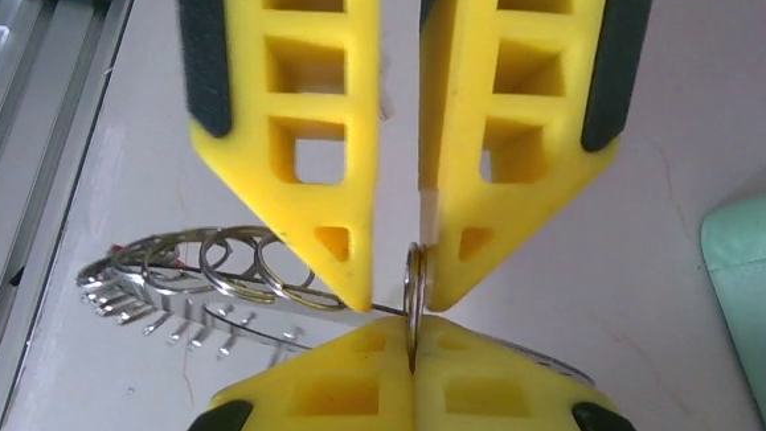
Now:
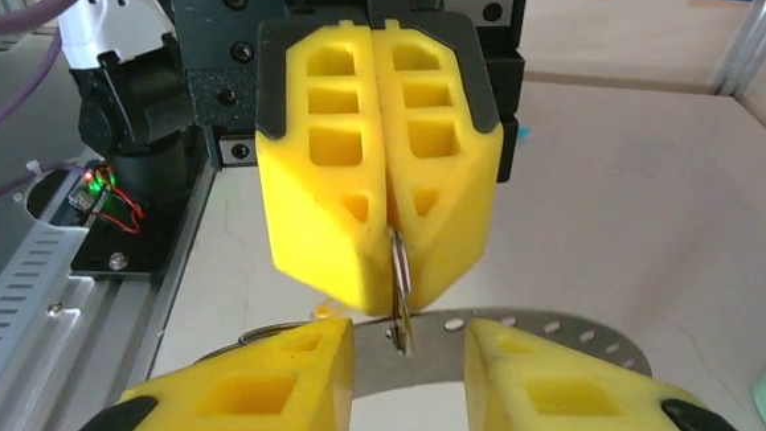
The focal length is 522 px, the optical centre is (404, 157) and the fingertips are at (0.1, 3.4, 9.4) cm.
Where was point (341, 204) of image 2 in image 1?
[314, 237]
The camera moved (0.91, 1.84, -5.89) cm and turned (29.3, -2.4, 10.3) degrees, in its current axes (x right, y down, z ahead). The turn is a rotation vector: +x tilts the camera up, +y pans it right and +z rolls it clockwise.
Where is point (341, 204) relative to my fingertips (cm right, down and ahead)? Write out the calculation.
Same point in image 1: (314, 237)
Lens distortion: small
Without the rotation = (314, 237) rotated by (-29.3, 2.4, -10.3) degrees = (364, 581)
Disparity in y = 581 - 204 = 377 px
Pixels from centre = 581 - 157 = 424 px
Depth = (focal length * move down - pixels from centre * move ahead) / disparity = (522 * 1.84 - 424 * (-5.89)) / 377 = (960.48 - (-2497.36)) / 377 = 3457.84 / 377 = 9.2 cm
Right of the camera = (x - centre x) * depth / focal length = (341 - 404) * 9.2 / 522 = -1.1 cm
Down from the camera = (y - centre y) * depth / focal length = (204 - 157) * 9.2 / 522 = 0.8 cm
Offset = (right, down, depth) - fingertips = (-1.1, 0.8, 9.2) - (0.1, 3.4, 9.4) = (-1.2, -2.6, -0.2) cm
Between the fingers? no
